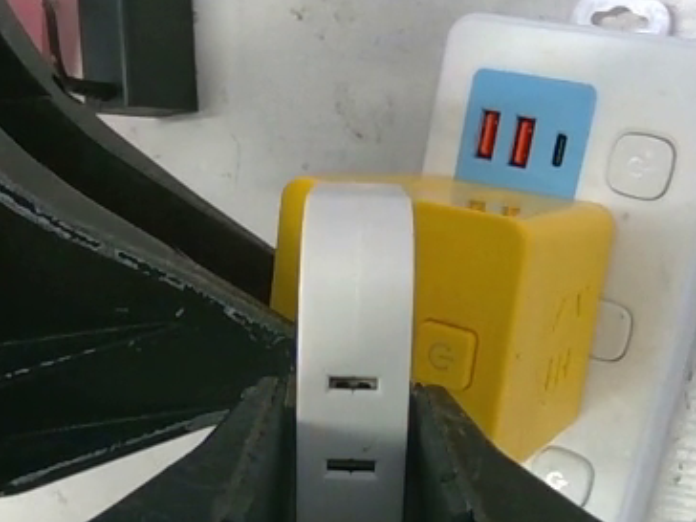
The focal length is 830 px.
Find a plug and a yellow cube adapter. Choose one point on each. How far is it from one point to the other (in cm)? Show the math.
Plug: pixel (136, 18), depth ≈ 28.5 cm
Yellow cube adapter: pixel (515, 247), depth ≈ 16.1 cm
Difference in the image plane ≈ 13.8 cm
Depth difference = 28.5 - 16.1 = 12.4 cm
Distance = sqrt(difference in the image plane^2 + depth difference^2) = sqrt(13.8^2 + 12.4^2) = 18.6 cm
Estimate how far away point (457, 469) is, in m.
0.099
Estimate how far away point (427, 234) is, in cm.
16.8
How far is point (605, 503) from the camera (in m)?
0.224
